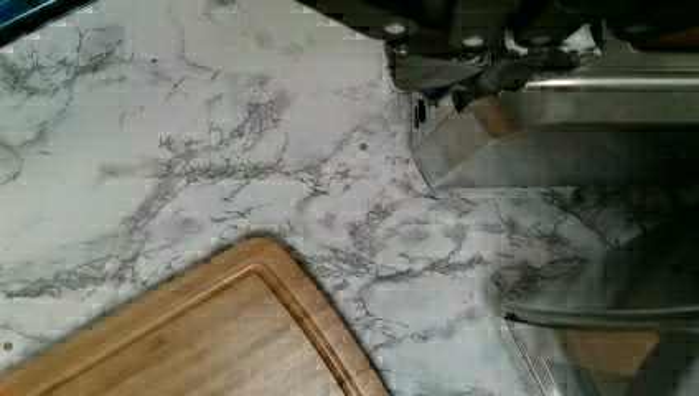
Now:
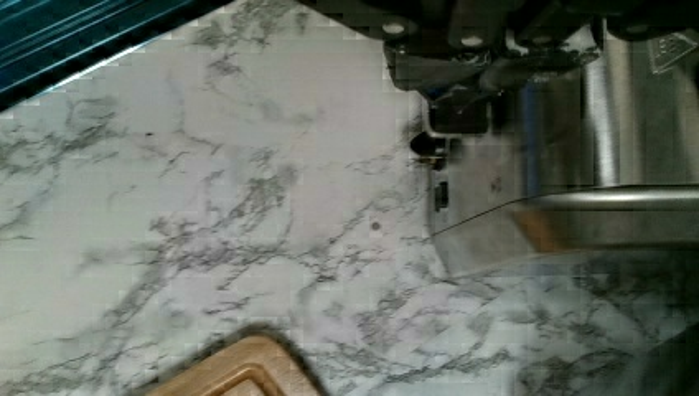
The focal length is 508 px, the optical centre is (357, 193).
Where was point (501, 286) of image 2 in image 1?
[476, 200]
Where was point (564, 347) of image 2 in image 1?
[532, 254]
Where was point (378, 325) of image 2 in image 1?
[367, 233]
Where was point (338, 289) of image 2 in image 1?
[331, 202]
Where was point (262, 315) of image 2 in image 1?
[264, 224]
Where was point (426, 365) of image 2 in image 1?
[409, 267]
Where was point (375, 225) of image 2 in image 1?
[362, 146]
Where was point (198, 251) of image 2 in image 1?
[204, 167]
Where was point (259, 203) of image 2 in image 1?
[257, 125]
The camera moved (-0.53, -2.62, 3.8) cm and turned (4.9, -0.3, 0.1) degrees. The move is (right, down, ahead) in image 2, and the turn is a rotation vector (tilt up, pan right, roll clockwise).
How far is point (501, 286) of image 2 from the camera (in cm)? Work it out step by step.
Same point in image 1: (476, 200)
Lens distortion: small
With the camera's turn undone = (476, 200) rotated by (-4.9, 0.3, -0.1) degrees = (479, 243)
Parallax in y = 243 - 286 = -43 px
Pixels from centre = 243 - 193 = 50 px
Depth = (focal length * move down - pixels from centre * move ahead) / parallax = (508 * (-2.62) - 50 * 3.8) / (-43) = (-1330.96 - 190) / (-43) = -1520.96 / (-43) = 35.4 cm
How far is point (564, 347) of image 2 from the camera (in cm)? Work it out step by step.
Same point in image 1: (532, 254)
Lens distortion: small
With the camera's turn undone = (532, 254) rotated by (-4.9, 0.3, -0.1) degrees = (538, 298)
Parallax in y = 298 - 347 = -49 px
Pixels from centre = 298 - 193 = 105 px
Depth = (focal length * move down - pixels from centre * move ahead) / parallax = (508 * (-2.62) - 105 * 3.8) / (-49) = (-1330.96 - 399) / (-49) = -1729.96 / (-49) = 35.3 cm
